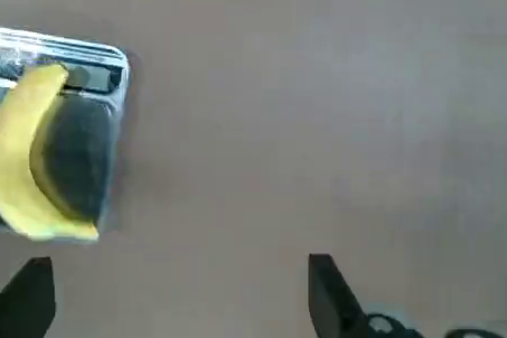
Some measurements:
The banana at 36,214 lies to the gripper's left.
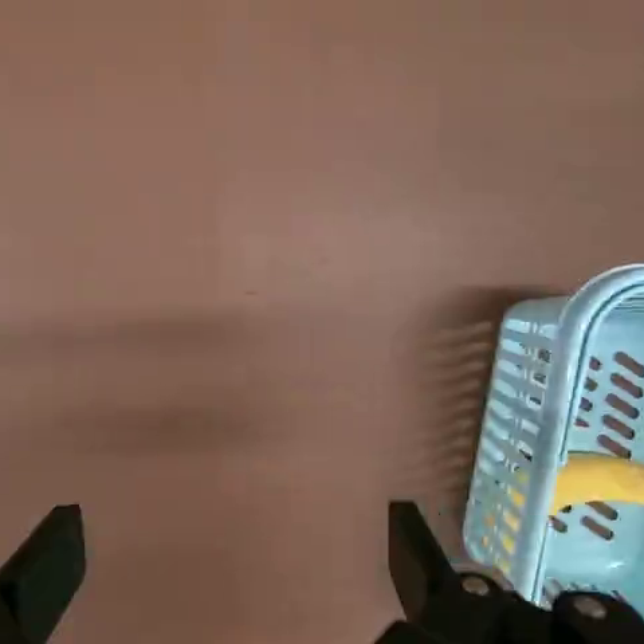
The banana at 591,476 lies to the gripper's right.
